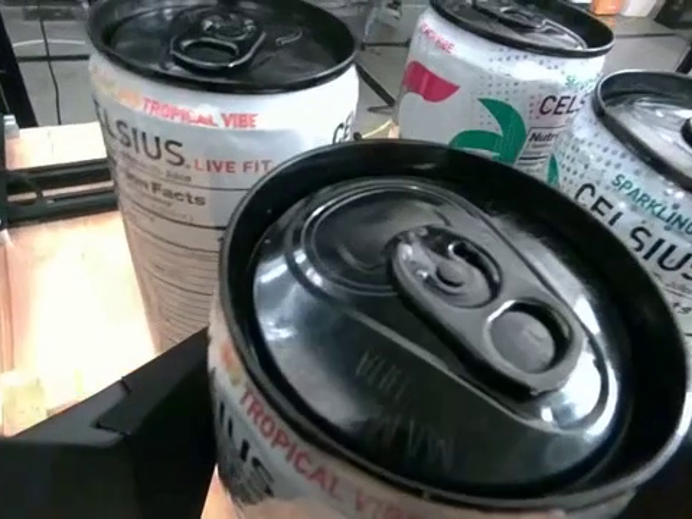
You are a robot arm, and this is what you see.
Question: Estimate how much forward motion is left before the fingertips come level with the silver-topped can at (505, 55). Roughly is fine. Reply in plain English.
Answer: 36 mm from the fingertips.

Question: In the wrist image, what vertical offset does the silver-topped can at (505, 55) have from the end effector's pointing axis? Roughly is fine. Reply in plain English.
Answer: Nudge it 63 mm up.

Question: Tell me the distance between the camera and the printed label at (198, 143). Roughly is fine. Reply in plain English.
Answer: I'd say 85 mm.

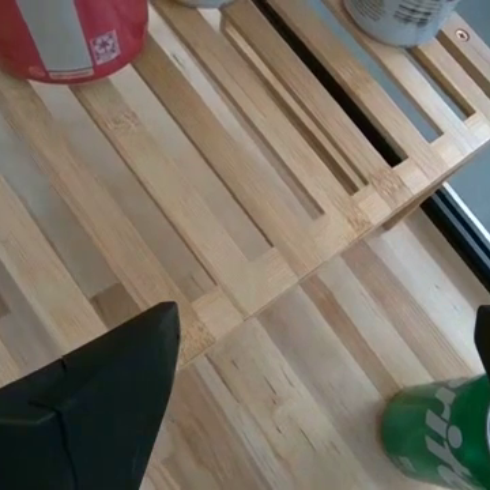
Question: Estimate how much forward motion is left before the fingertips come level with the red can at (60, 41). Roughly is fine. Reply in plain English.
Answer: 66 mm from the fingertips.

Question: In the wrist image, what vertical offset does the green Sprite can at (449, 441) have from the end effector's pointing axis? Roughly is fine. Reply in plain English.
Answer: Nudge it 126 mm down.

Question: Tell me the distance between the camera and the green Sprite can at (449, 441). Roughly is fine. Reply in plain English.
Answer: I'd say 235 mm.

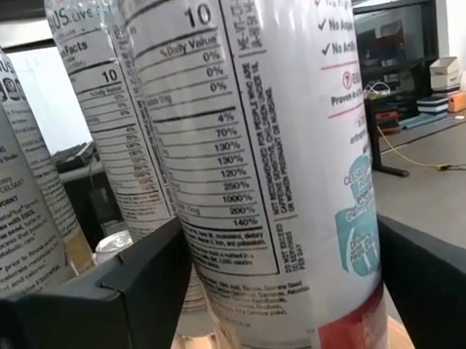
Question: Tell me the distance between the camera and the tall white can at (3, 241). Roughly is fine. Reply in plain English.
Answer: I'd say 105 mm.

